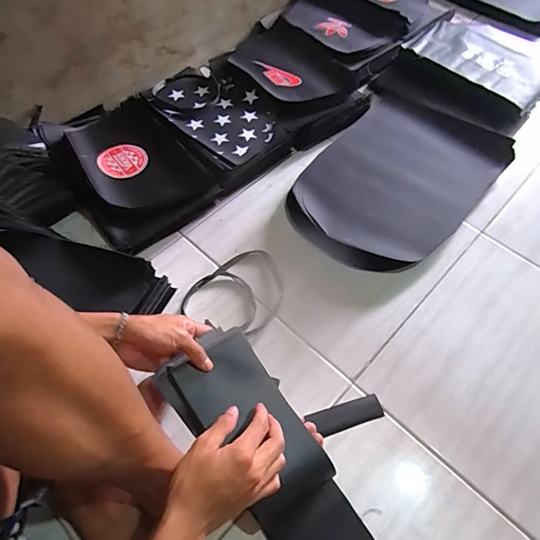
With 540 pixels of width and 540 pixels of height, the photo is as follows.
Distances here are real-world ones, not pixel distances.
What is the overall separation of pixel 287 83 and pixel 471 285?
578 millimetres

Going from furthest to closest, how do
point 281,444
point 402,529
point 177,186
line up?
point 177,186 → point 402,529 → point 281,444

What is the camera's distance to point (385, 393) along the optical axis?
1.959 feet

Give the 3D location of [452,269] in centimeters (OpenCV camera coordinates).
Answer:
(32.5, -0.1, 70.9)

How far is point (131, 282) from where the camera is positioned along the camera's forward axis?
24.67 inches

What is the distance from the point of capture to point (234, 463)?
1.262 ft

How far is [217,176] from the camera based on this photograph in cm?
73.2

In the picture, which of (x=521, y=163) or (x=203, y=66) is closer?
(x=521, y=163)

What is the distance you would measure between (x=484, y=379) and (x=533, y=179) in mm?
448

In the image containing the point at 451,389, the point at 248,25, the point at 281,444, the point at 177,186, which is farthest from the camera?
the point at 248,25

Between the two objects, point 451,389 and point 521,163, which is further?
point 521,163

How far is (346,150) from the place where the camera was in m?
0.805

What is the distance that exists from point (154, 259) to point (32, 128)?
343 millimetres

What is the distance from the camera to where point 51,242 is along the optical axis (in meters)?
0.644

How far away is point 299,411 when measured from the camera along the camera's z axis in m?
0.581

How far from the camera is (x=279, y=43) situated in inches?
37.81

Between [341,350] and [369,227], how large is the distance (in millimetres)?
233

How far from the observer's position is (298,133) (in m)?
0.835

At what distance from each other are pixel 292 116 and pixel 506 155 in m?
0.447

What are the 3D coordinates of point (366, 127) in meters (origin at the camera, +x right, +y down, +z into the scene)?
(0.204, -0.301, 0.841)

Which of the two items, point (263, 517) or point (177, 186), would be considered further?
point (177, 186)

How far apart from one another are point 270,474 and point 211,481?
0.250 ft

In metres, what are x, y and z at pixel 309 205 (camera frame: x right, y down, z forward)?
(0.074, -0.122, 0.750)
